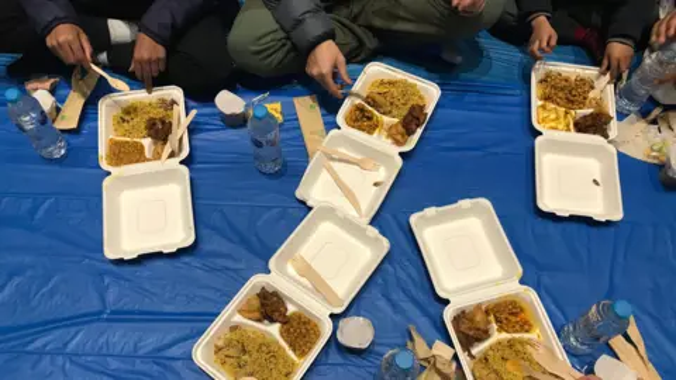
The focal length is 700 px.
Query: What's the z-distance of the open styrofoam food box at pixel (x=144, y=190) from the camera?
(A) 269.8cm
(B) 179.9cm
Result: B
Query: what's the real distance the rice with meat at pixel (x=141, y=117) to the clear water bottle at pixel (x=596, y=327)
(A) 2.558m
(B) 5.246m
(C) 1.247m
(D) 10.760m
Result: C
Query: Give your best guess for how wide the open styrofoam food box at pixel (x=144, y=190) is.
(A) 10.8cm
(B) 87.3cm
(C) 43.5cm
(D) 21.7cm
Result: D
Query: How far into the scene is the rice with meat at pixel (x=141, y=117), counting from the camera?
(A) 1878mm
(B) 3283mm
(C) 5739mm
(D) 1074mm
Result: A
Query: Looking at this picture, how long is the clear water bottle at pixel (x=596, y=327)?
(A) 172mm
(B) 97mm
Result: A
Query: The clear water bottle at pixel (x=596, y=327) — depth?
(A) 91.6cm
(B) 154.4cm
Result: B
